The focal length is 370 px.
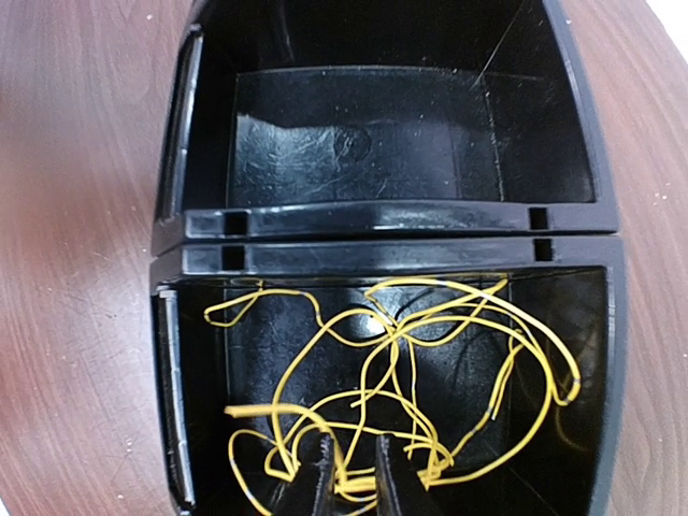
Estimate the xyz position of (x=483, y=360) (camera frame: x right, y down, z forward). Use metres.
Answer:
(0.066, 0.052, 0.167)

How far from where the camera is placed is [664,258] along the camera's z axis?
0.177 meters

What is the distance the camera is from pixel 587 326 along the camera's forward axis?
4.14 inches

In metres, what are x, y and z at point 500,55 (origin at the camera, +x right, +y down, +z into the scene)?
(0.078, -0.103, 0.158)

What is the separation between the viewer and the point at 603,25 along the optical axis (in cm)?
19.9

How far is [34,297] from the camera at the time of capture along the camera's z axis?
0.570 ft

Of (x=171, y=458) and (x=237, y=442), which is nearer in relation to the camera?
(x=171, y=458)

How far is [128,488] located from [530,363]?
0.235 meters

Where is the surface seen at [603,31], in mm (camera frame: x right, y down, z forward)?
(197, -174, 198)

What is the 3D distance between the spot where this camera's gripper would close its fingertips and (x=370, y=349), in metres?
0.078

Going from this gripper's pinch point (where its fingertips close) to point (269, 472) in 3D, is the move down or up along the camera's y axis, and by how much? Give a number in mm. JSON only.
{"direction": "down", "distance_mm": 53}

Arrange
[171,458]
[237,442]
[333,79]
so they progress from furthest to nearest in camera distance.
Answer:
[333,79] → [237,442] → [171,458]

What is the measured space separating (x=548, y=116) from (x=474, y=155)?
2.28 inches

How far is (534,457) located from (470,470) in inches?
1.76

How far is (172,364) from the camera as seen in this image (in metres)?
0.128

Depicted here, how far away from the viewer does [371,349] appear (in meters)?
0.169

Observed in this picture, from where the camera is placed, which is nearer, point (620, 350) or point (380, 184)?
point (620, 350)

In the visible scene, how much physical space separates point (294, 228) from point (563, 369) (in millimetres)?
109

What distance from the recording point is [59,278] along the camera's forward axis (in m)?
0.175

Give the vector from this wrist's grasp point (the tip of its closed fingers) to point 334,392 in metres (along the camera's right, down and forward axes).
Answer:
(-0.009, 0.011, 0.075)

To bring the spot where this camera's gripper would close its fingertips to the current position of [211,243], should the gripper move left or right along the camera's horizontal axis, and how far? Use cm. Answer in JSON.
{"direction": "left", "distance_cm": 4.1}

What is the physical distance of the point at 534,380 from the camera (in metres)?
0.141

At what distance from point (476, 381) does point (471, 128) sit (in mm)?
132

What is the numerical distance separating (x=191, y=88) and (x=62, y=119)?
0.457 ft

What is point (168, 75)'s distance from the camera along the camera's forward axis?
19.0 cm

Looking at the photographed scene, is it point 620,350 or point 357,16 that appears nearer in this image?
point 620,350

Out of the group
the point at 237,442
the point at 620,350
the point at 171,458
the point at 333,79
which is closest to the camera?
the point at 620,350
